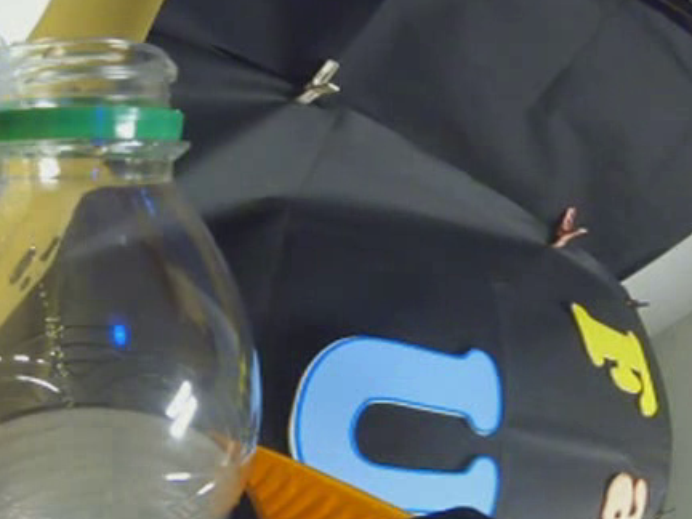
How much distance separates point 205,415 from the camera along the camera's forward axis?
0.264 feet

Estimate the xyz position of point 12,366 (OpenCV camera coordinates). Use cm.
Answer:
(-5.1, 2.0, 6.1)

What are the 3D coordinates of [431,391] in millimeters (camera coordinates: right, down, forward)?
(127, 178, 589)

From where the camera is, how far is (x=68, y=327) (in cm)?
6.5

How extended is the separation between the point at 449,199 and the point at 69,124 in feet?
2.122

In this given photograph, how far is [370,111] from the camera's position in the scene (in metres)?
0.686

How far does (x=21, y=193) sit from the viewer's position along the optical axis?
0.065 meters

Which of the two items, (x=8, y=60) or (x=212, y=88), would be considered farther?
(x=212, y=88)

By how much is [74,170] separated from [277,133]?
599 millimetres

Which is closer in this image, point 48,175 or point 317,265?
point 48,175

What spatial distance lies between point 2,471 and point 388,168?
25.20 inches

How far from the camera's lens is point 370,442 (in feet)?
1.791

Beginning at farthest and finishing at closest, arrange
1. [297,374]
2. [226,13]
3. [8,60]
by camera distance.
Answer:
[226,13]
[297,374]
[8,60]

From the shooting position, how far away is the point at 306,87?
67.2 centimetres

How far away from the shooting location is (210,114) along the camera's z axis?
629 millimetres

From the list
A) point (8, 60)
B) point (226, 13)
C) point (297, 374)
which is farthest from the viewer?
point (226, 13)

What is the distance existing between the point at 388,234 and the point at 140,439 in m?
0.572

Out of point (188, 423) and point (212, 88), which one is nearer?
point (188, 423)

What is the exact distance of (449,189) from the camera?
681mm

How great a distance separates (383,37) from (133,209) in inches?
31.10

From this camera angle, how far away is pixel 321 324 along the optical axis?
0.574 meters

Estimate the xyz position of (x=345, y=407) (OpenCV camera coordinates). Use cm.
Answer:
(1.2, 18.6, 53.7)

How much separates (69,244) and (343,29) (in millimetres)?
785
